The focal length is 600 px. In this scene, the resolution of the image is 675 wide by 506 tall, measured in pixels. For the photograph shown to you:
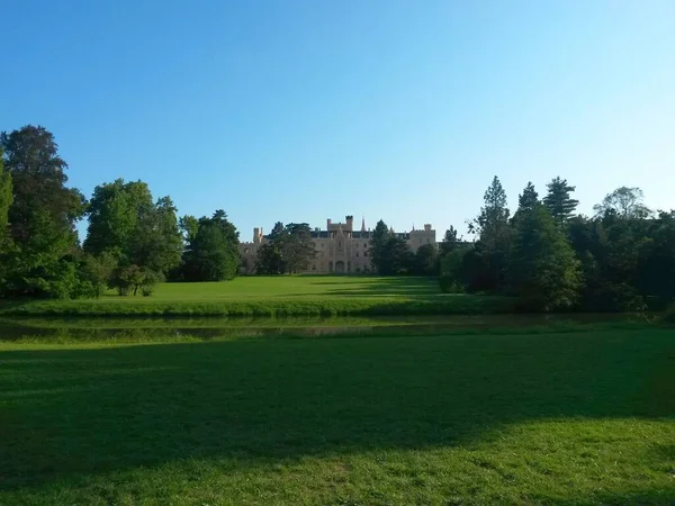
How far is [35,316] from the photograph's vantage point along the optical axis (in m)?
38.2

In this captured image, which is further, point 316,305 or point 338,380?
point 316,305

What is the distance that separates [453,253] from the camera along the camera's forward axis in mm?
64062

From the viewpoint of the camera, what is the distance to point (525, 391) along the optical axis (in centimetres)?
929

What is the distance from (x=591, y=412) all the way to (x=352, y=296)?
38932mm

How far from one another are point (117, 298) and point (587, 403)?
44127 millimetres

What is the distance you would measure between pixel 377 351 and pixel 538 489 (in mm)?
9883

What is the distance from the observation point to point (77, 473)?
549 cm

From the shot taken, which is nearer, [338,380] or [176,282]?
[338,380]

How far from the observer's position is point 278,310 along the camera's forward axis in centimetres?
3891

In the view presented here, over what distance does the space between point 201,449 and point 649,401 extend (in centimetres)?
631

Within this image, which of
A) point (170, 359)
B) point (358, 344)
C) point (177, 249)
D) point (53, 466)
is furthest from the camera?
point (177, 249)

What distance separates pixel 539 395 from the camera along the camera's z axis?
357 inches

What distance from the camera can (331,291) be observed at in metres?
54.2

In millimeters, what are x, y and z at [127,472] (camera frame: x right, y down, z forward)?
(-1919, 2012, 5504)

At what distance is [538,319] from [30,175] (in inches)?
1400

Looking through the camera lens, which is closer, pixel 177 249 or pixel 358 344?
pixel 358 344

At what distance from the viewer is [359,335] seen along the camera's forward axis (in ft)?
71.4

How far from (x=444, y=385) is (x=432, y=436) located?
3.32 meters

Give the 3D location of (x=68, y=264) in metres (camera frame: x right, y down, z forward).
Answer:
(-19.25, 0.84, 43.00)

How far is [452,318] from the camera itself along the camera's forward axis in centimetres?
3591

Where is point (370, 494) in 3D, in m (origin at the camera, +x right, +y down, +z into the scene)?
(0.28, 2.01, 5.00)

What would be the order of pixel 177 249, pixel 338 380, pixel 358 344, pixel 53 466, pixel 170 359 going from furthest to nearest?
1. pixel 177 249
2. pixel 358 344
3. pixel 170 359
4. pixel 338 380
5. pixel 53 466
